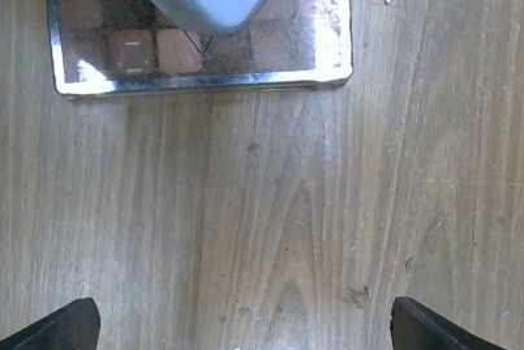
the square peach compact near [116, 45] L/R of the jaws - left
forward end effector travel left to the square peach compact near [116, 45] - 0.128 meters
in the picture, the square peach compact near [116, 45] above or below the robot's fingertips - above
